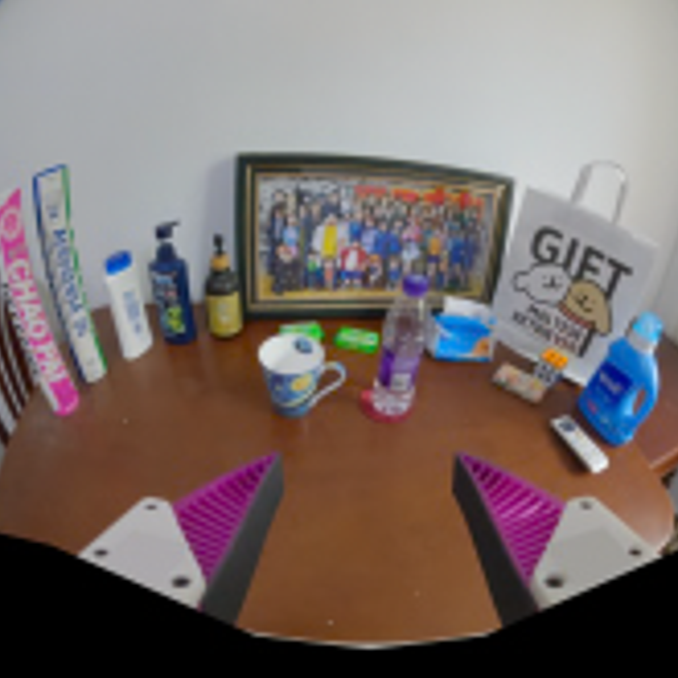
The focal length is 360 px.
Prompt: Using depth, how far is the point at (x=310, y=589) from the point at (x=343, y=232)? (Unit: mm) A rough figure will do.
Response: Approximately 632 mm

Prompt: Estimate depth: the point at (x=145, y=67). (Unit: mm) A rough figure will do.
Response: Approximately 477 mm

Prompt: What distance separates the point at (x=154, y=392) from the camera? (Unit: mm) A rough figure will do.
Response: Approximately 562 mm

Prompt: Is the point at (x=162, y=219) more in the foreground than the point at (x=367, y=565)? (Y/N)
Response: N

